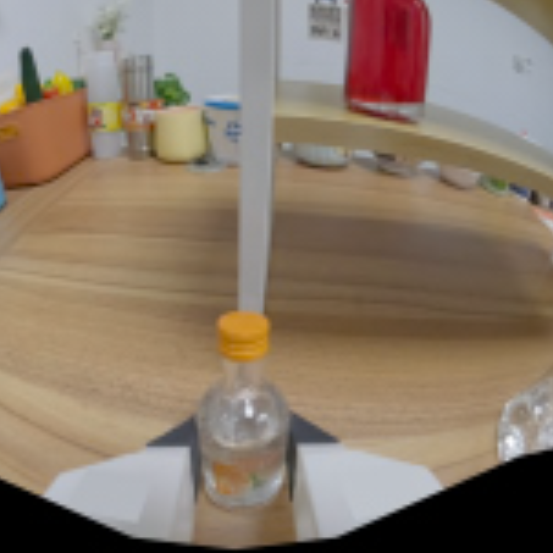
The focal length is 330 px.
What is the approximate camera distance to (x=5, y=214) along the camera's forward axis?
0.35 metres

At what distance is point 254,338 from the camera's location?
99 mm

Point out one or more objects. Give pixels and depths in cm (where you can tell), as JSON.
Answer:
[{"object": "small clear bottle", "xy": [243, 441]}, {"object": "big glass jar", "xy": [386, 38]}, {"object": "wooden shelf", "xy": [430, 144], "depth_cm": 10.7}, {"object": "orange basket", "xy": [42, 137], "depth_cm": 38.0}, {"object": "yellow cup", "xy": [177, 133], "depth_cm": 47.4}, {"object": "white post", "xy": [254, 89], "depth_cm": 9.6}]

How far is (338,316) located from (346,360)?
0.144ft

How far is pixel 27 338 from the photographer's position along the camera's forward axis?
0.643 ft

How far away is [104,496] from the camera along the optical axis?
0.202 feet

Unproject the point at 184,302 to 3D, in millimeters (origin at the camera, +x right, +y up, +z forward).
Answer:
(-73, -21, 251)

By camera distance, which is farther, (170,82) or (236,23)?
(236,23)

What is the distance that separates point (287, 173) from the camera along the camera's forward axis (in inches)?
19.19

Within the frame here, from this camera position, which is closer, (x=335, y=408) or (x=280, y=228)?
(x=335, y=408)

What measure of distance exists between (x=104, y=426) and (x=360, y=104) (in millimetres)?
219

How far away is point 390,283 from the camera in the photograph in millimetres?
288

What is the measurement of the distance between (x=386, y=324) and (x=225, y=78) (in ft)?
6.07

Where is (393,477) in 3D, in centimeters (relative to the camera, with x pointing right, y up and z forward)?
(3.6, -5.9, 7.5)

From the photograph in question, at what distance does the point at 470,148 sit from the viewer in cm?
10.5

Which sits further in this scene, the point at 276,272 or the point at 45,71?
the point at 45,71

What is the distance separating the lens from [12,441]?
129 millimetres

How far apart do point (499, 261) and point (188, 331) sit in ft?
1.24
